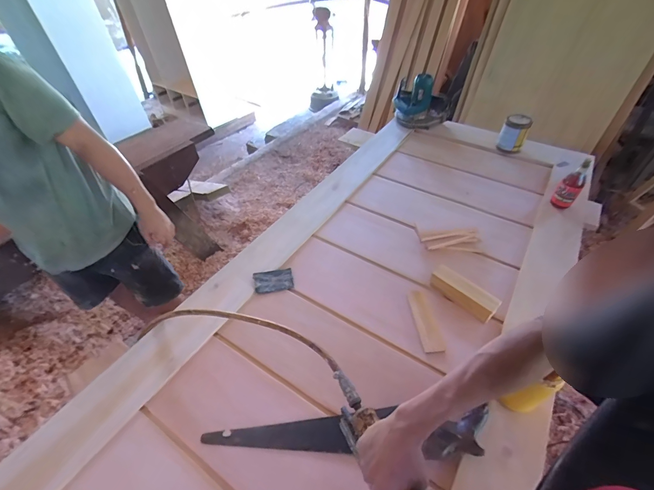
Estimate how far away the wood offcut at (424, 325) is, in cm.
85.7
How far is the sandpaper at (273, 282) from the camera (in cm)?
94.5
